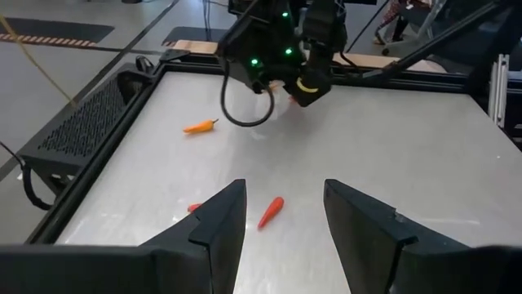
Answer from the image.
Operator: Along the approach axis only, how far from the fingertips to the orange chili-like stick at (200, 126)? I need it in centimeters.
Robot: 36.4
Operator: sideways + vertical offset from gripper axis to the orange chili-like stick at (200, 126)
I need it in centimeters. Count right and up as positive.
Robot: -12.5, -6.9
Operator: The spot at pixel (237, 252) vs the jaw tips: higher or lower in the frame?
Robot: lower
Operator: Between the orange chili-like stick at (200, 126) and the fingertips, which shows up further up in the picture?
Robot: the orange chili-like stick at (200, 126)
